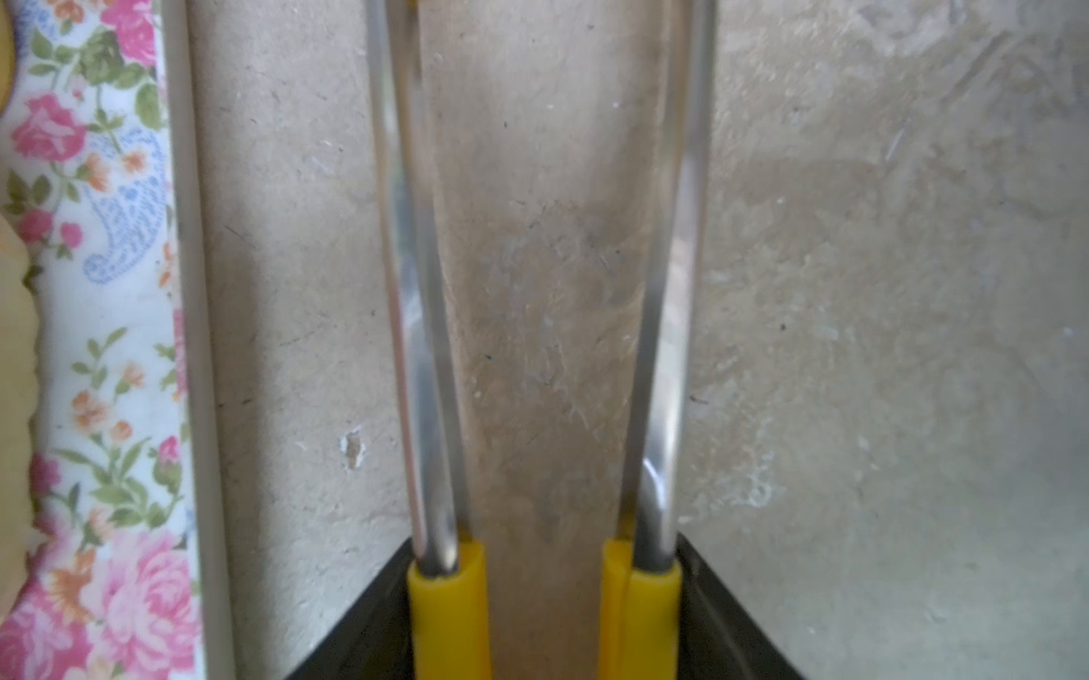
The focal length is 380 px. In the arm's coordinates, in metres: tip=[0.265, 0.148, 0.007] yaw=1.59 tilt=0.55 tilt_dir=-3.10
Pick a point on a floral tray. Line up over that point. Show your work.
Floral tray: pixel (111, 617)
Where the gripper would land: (544, 551)
Error right in the image ≈ -0.108 m
Error up in the image ≈ -0.015 m
Image right, in the arm's axes = (cos(yaw), sin(yaw)) = (cos(1.59), sin(1.59)) = (-0.019, 1.000)
Image up, in the arm's axes = (-sin(yaw), cos(yaw)) = (-1.000, -0.019)
Move = error right × image right + error up × image up = -0.108 × (-0.019, 1.000) + (-0.015) × (-1.000, -0.019) = (0.017, -0.108) m
Goal = tip + move = (0.265, 0.148) + (0.017, -0.108) = (0.282, 0.040) m
Distance to move = √(0.017² + (-0.108)²) = 0.109 m
Lined up already (within 0.02 m)? 0.109 ≥ 0.02, so no
